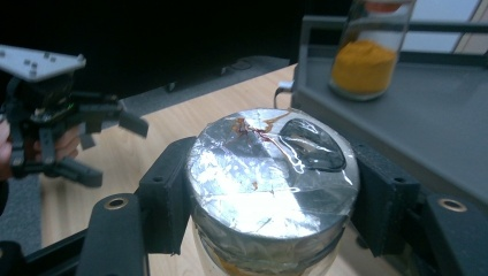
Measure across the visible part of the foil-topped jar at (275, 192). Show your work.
Actual size ≈ 4.9 cm
Edges: (189, 192), (357, 192)
Apparent size = 357 - 189 = 168 px
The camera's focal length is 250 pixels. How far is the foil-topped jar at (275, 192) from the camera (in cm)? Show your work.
Distance = focal length * actual size / apparent size = 250 * 4.9 / 168 = 7.3 cm
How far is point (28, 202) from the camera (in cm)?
98.8
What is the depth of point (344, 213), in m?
0.069
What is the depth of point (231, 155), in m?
0.080
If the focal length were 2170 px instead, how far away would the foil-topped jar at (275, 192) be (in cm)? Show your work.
Distance = focal length * actual size / apparent size = 2170 * 4.9 / 168 = 63.3 cm
